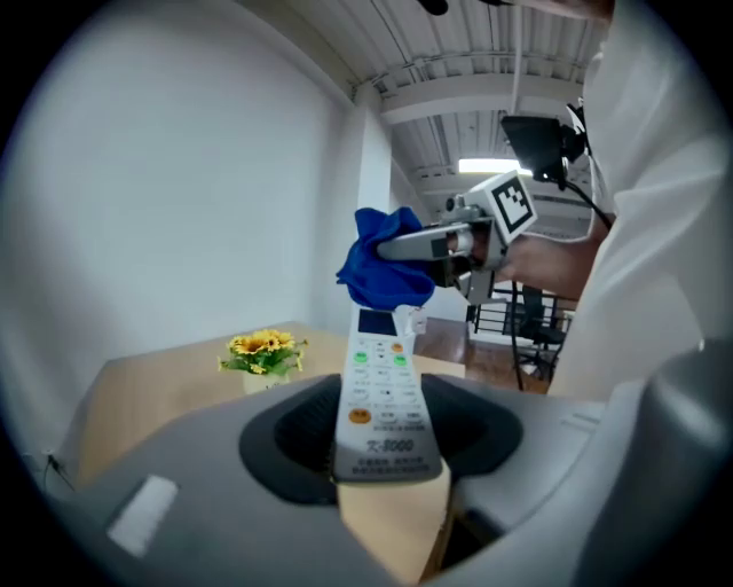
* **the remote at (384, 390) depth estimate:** 10.4 centimetres.
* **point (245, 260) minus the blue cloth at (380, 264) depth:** 57.0 centimetres.
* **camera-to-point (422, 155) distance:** 220.2 centimetres.
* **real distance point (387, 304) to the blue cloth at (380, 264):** 4.6 centimetres.
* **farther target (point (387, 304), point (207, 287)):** Point (207, 287).
